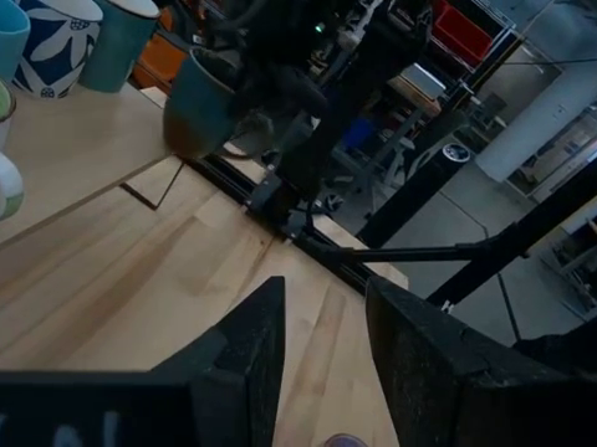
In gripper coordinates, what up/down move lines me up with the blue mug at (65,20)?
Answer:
11.3 centimeters up
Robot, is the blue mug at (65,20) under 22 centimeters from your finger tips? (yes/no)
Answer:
no
